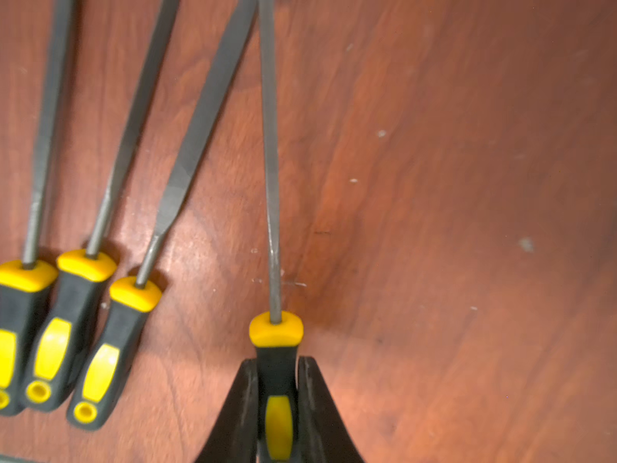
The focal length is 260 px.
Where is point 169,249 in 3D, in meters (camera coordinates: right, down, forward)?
(-0.054, 0.007, 0.096)

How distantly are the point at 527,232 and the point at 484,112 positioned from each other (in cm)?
5.0

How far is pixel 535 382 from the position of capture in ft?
0.449

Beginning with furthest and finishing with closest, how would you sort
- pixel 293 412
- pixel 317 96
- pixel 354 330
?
pixel 354 330 > pixel 317 96 > pixel 293 412

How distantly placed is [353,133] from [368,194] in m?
0.022

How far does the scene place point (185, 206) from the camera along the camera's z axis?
9.3 centimetres

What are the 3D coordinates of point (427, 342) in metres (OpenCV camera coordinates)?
(0.052, 0.046, 0.122)

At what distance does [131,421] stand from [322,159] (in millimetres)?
137

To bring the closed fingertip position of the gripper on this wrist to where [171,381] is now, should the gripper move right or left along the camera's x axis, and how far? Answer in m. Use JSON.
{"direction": "left", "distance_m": 0.052}

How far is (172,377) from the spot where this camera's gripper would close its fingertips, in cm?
5.3

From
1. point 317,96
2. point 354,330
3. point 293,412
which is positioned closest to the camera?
point 293,412

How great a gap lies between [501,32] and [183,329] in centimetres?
15.7

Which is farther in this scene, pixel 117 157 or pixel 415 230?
pixel 415 230

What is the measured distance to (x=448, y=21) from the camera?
9.3 cm

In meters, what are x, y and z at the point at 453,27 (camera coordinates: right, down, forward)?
(0.049, -0.065, 0.093)

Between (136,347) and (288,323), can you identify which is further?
(136,347)

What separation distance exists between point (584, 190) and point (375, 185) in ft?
0.282

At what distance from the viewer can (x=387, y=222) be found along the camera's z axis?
0.106m

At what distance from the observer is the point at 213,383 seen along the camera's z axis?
112mm

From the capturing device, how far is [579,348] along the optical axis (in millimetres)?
135

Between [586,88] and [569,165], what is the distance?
25mm

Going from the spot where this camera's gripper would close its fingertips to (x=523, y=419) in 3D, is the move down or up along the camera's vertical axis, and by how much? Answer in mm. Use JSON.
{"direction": "down", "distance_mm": 38}

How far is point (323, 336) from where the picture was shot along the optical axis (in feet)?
0.374

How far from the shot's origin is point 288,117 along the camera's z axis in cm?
9.1

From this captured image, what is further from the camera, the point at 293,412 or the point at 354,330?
the point at 354,330

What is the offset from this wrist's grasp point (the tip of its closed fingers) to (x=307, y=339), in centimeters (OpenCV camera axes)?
(0.8, -0.6, 1.8)

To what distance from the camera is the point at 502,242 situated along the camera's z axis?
0.380ft
